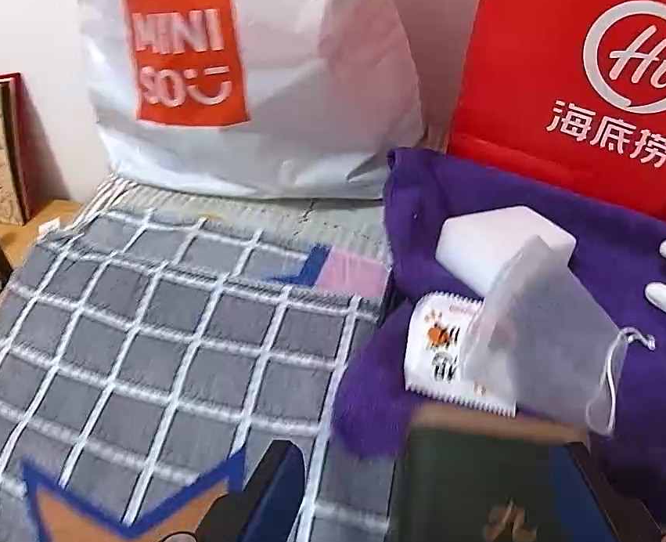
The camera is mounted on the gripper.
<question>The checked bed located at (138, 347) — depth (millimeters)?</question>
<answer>It's roughly 266 mm from the lens.</answer>
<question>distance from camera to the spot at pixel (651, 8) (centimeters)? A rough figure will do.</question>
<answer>I'd estimate 22 cm.</answer>
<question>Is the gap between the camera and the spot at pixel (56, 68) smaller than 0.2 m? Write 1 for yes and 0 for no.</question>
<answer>0</answer>
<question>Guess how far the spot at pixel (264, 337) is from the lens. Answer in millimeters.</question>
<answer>Depth: 274 mm.</answer>
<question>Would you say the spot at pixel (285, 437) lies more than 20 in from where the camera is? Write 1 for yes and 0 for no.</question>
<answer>0</answer>
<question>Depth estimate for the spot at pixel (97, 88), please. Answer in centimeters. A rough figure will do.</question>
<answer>Maybe 30 cm.</answer>
